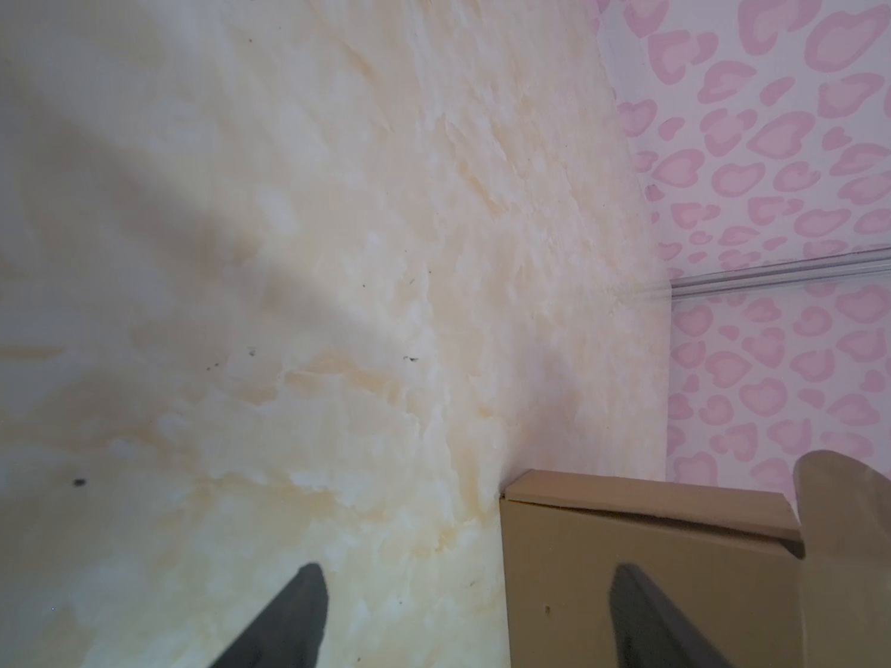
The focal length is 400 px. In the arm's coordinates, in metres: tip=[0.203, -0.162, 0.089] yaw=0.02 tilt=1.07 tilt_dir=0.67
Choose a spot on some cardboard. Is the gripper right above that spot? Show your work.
Cardboard: at (706, 605)
Where the gripper would land: (266, 528)
Offset right in the picture ≈ 0.151 m
Offset up in the picture ≈ -0.052 m
Picture right, in the arm's axes = (cos(yaw), sin(yaw)) = (cos(0.02), sin(0.02)) = (1.000, 0.020)
Picture up, in the arm's axes = (-sin(yaw), cos(yaw)) = (-0.020, 1.000)
Move = offset right × picture right + offset up × picture up = 0.151 × (1.000, 0.020) + (-0.052) × (-0.020, 1.000) = (0.152, -0.049) m
Target = tip + move = (0.203, -0.162) + (0.152, -0.049) = (0.355, -0.211) m
Distance to move = √(0.152² + (-0.049)²) = 0.160 m
Lined up (within 0.02 m)? 0.160 ≥ 0.02, so no
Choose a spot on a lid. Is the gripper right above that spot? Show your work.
Lid: at (746, 511)
Where the gripper would land: (266, 528)
Offset right in the picture ≈ 0.165 m
Offset up in the picture ≈ -0.012 m (as if seen from straight overhead; perspective puts the point's pixel above the landing spot)
Picture right, in the arm's axes = (cos(yaw), sin(yaw)) = (cos(0.02), sin(0.02)) = (1.000, 0.020)
Picture up, in the arm's axes = (-sin(yaw), cos(yaw)) = (-0.020, 1.000)
Move = offset right × picture right + offset up × picture up = 0.165 × (1.000, 0.020) + (-0.012) × (-0.020, 1.000) = (0.165, -0.009) m
Target = tip + move = (0.203, -0.162) + (0.165, -0.009) = (0.368, -0.171) m
Distance to move = √(0.165² + (-0.009)²) = 0.165 m
Lined up (within 0.02 m)? 0.165 ≥ 0.02, so no
